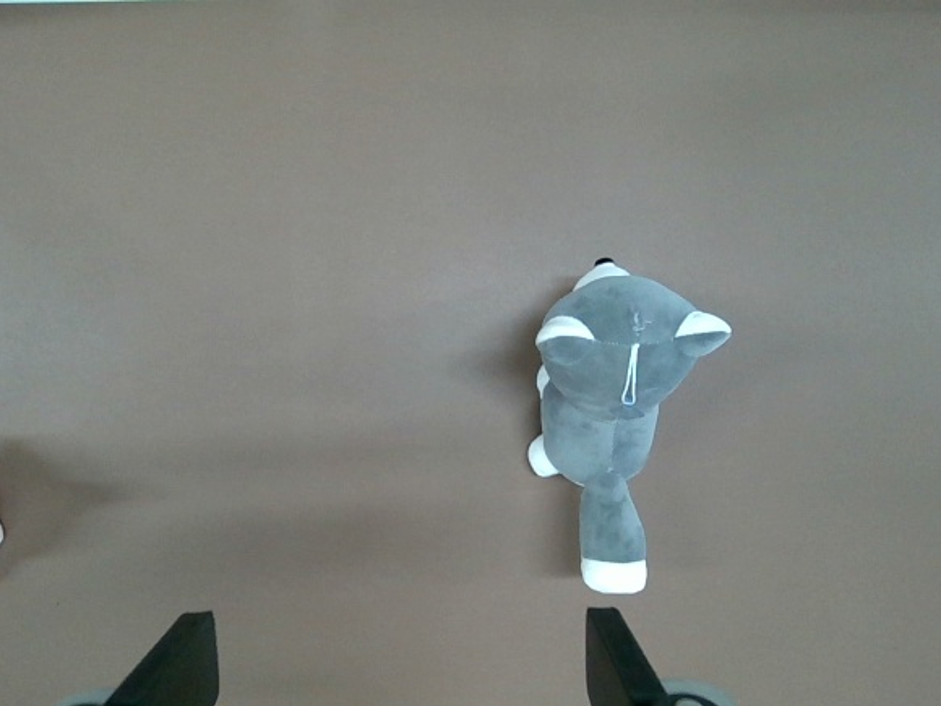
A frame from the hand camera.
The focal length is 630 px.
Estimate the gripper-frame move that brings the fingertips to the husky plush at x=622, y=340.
Go 0.141 meters to the right, 0.063 meters up and 0.293 meters forward.

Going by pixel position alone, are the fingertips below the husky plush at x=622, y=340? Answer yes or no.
Yes.

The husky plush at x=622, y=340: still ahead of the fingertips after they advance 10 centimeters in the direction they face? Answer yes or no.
Yes.

